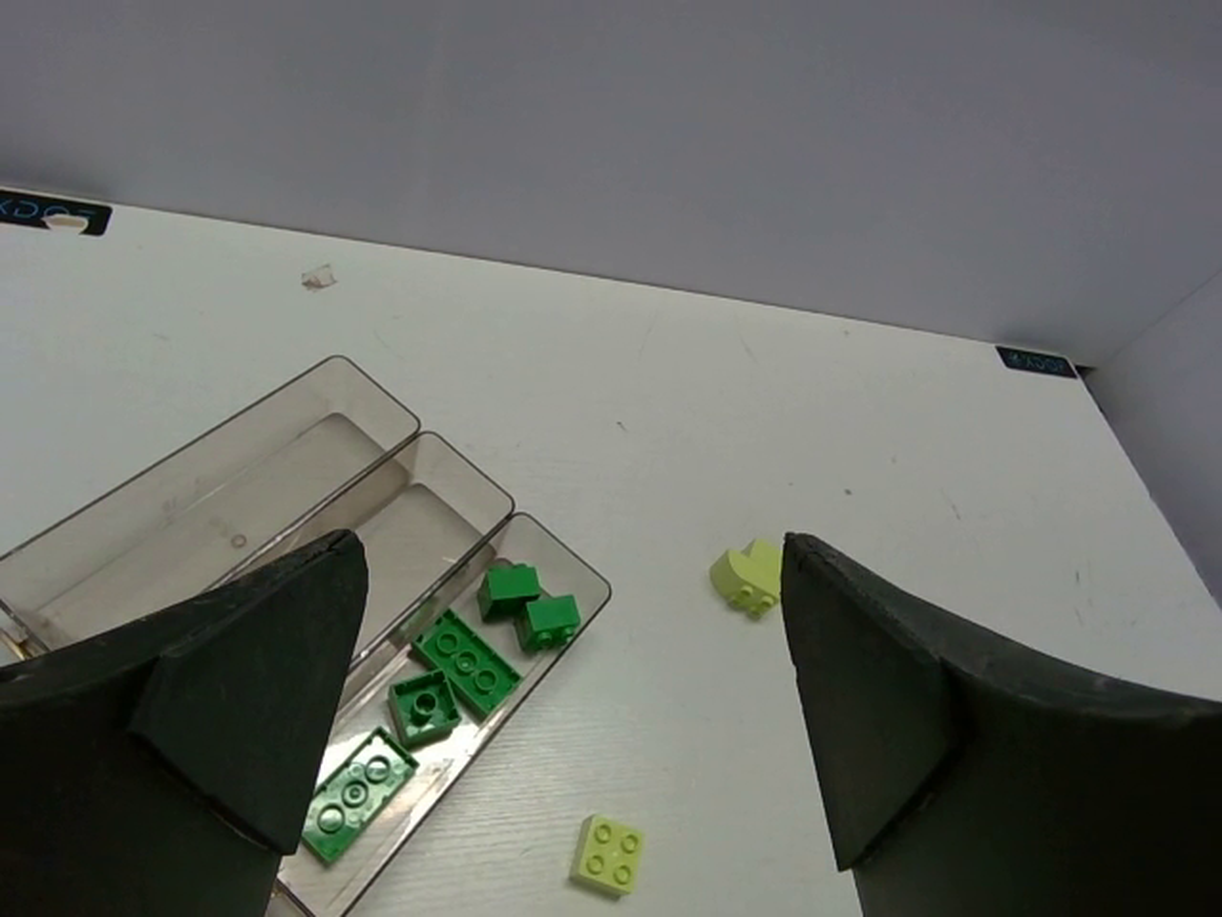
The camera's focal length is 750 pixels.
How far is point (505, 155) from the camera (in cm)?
57.7
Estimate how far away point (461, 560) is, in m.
0.433
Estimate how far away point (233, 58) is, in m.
0.492
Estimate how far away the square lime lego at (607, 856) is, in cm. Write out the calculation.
Actual size ~ 3.6 cm
Edges: (575, 848), (637, 865)
Apparent size = sqrt((637 - 575)**2 + (865 - 848)**2) = 64 px
Distance = focal length * actual size / apparent size = 750 * 3.6 / 64 = 42.2 cm
